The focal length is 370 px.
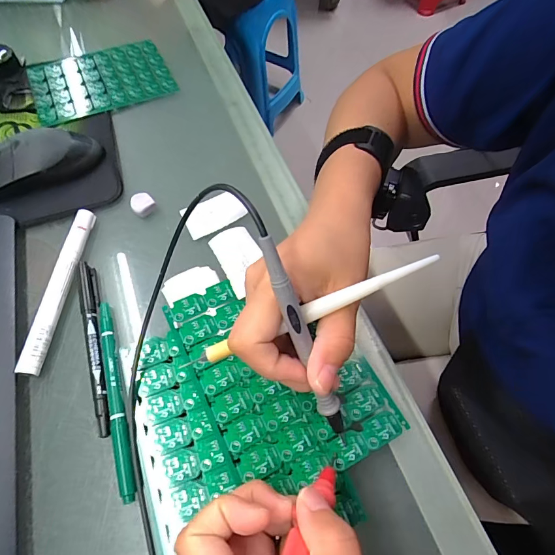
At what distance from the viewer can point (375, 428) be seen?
9.39 inches

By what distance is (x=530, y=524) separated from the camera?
0.377 meters

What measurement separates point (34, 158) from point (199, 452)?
295mm

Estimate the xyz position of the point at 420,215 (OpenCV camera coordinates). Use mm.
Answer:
(117, -50, 301)

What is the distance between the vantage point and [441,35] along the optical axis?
1.014ft

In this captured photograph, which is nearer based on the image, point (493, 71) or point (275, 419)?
point (275, 419)

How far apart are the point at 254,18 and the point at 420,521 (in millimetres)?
1346

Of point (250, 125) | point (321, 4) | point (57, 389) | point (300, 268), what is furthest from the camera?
point (321, 4)

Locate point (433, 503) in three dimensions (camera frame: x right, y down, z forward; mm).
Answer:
(98, 142, 233)

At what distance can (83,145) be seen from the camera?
35.5cm

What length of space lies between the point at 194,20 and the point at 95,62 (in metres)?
0.148

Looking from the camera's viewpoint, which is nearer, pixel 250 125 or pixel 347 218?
pixel 347 218

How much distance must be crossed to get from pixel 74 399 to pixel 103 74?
37.5 centimetres

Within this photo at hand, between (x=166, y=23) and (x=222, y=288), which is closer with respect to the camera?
(x=222, y=288)

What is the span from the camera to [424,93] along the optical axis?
1.034 feet

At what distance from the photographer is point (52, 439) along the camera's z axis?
0.251 m

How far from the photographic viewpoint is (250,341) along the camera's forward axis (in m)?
0.183

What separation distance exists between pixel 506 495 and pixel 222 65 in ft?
1.866

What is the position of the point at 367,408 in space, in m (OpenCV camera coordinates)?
(0.059, 0.086, 0.244)

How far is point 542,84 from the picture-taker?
245 mm

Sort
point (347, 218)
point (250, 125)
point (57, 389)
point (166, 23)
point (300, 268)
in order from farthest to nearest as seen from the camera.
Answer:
point (166, 23)
point (250, 125)
point (57, 389)
point (347, 218)
point (300, 268)

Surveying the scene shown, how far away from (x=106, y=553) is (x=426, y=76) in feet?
1.354

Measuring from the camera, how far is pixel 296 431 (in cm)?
23.6
